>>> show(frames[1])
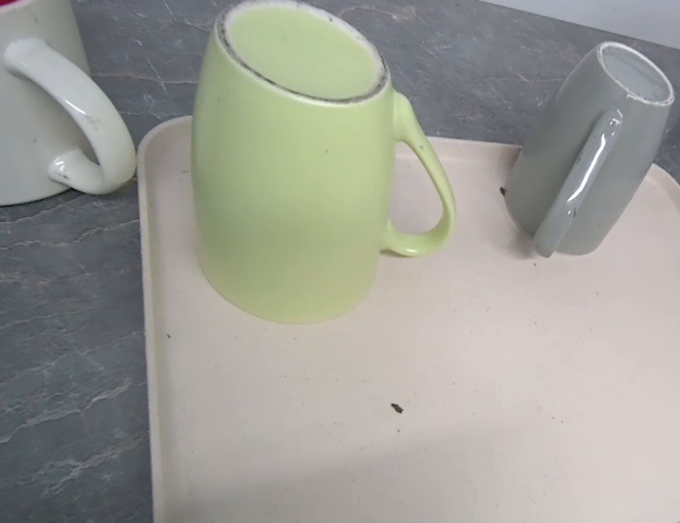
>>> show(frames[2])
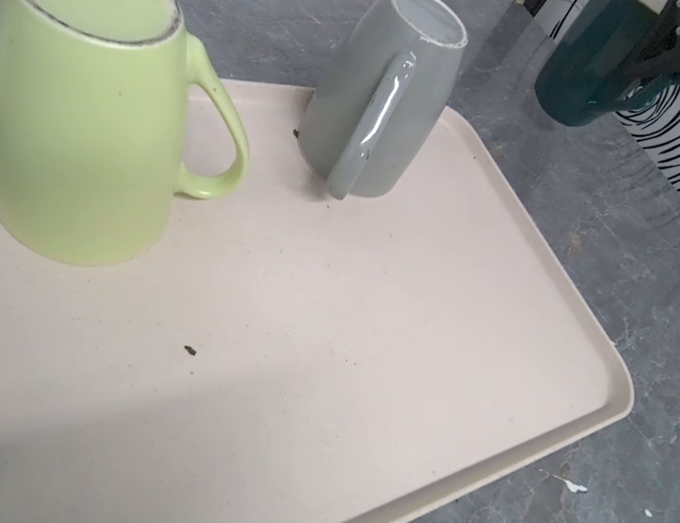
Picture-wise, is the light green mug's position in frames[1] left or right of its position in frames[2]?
right
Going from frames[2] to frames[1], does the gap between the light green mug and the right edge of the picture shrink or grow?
shrink
